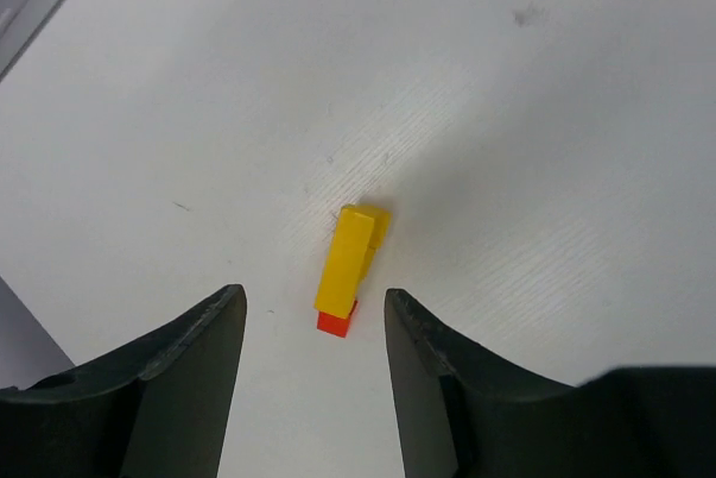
the yellow block @ x=363, y=224 left-right offset: Right 0.03 m
end effector tip to the small red block @ x=340, y=331 distance: 0.23 m
the yellow block @ x=363, y=224 distance along gripper axis: 0.13 m
